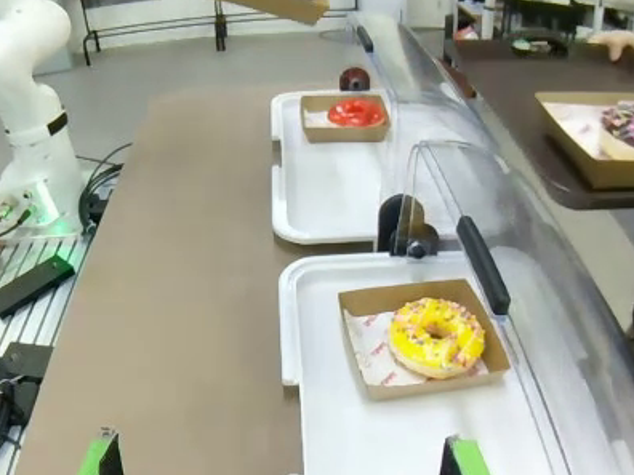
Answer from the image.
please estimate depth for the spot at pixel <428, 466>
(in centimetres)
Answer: Approximately 46.1 cm.
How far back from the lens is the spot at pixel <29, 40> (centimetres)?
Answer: Around 83.2 cm.
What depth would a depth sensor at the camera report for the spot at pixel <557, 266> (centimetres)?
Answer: The camera is 42.2 cm from the spot at pixel <557, 266>.
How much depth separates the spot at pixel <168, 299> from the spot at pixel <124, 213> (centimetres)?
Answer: Estimated 14.3 cm.
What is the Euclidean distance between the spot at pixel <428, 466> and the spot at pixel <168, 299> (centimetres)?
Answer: Around 34.5 cm.
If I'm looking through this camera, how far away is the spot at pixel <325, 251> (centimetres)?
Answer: Roughly 70.6 cm from the viewpoint.
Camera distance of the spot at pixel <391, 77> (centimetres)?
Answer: Maybe 68.5 cm.
